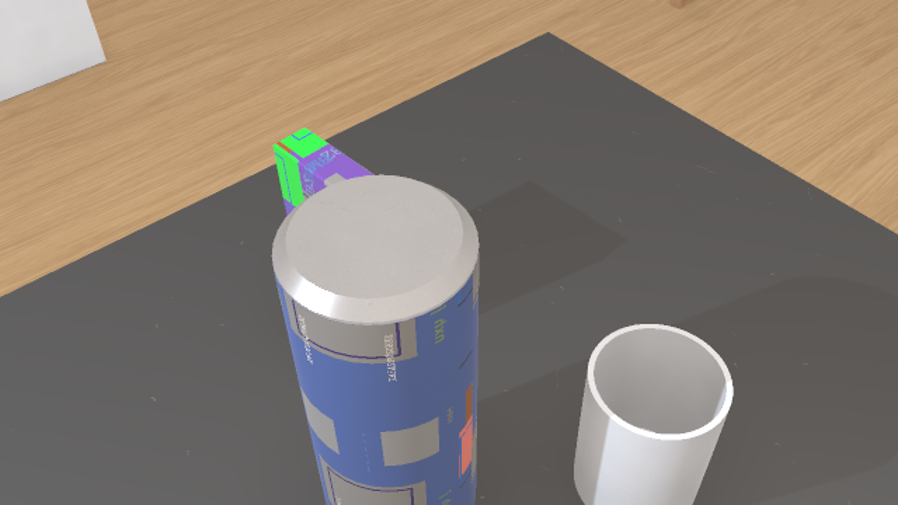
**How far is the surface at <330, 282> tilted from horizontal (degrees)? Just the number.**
0

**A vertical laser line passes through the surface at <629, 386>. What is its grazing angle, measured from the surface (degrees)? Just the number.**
1

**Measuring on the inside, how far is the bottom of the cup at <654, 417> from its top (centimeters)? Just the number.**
6

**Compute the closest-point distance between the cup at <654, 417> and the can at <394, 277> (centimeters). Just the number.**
4

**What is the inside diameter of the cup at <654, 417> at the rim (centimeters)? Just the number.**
4

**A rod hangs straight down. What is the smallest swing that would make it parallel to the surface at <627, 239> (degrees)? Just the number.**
90

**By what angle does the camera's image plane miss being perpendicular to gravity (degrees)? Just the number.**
45

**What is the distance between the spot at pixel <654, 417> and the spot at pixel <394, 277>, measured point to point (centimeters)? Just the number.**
16

